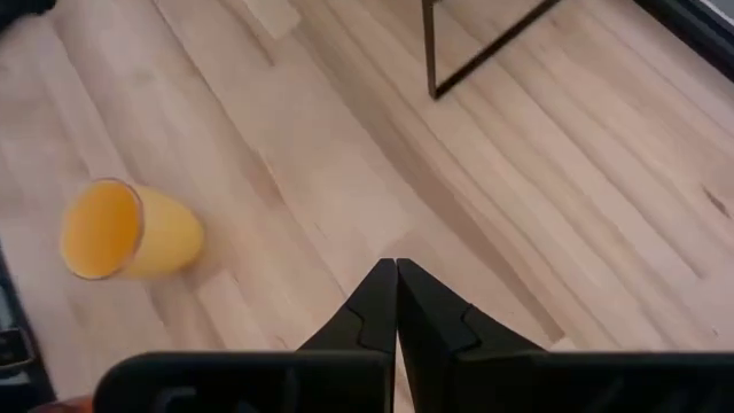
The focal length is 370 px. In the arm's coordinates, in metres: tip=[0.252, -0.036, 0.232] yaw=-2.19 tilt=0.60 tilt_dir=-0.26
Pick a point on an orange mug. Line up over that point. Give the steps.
Orange mug: pixel (120, 234)
Going straight down, the gripper lands at: (438, 281)
Error right in the image ≈ -0.288 m
Error up in the image ≈ 0.041 m
Image right, in the arm's axes = (cos(yaw), sin(yaw)) = (cos(-2.19), sin(-2.19)) = (-0.580, -0.814)
Image up, in the arm's axes = (-sin(yaw), cos(yaw)) = (0.814, -0.580)
Move = error right * image right + error up * image up = -0.288 * (-0.580, -0.814) + 0.041 * (0.814, -0.580) = (0.200, 0.211) m
Goal = tip + move = (0.252, -0.036) + (0.200, 0.211) = (0.452, 0.175) m
Distance to move = sqrt(0.200^2 + 0.211^2) = 0.291 m
Lined up to begin with (within 0.02 m)? 0.291 >= 0.02, so no
